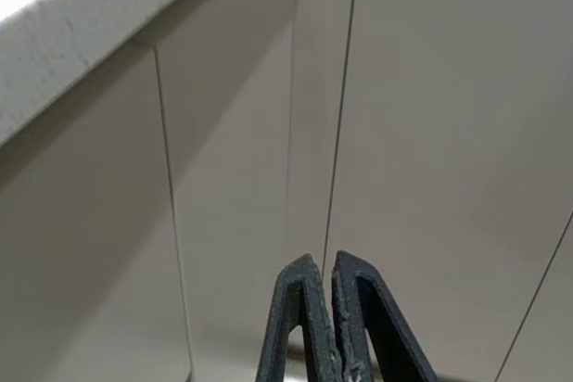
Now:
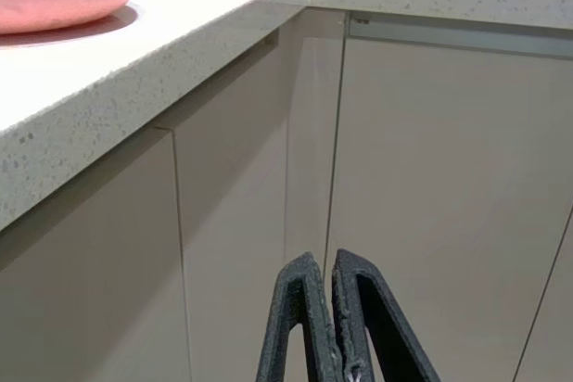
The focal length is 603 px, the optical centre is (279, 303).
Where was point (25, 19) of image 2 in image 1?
out of view
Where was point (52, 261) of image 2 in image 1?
[6, 226]
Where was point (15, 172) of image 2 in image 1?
out of view
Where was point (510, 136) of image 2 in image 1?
[550, 43]
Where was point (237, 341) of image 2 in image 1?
[237, 273]
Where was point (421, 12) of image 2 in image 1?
out of view
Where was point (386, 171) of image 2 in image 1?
[405, 81]
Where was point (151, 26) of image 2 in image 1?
out of view
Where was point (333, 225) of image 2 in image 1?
[343, 141]
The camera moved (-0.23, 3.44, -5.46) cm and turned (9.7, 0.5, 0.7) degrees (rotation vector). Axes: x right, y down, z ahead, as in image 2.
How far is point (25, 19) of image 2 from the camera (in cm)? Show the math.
Match in image 1: out of view, so can't triangulate
Estimated depth ≈ 33.8 cm
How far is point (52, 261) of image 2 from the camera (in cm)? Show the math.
Match in image 1: (6, 226)
Lens distortion: small
Without the rotation = (6, 226) rotated by (-9.7, -0.5, -0.7) degrees = (1, 332)
Parallax in y = 332 − 261 = 71 px
Pixels from centre = 332 − 303 = 29 px
Depth = (focal length × move down − pixels from centre × move ahead) / parallax = (603 × 3.44 − 29 × (-5.46)) / 71 = (2074.32 − (-158.34)) / 71 = 2232.66 / 71 = 31.4 cm
